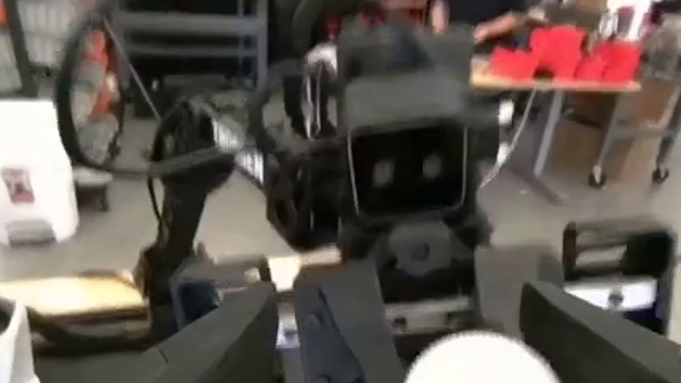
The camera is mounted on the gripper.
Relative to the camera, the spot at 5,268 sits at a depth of 87.1 inches.
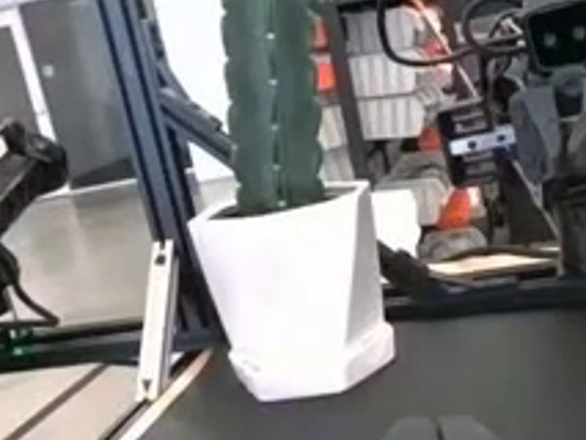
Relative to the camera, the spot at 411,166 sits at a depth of 116.8 inches.
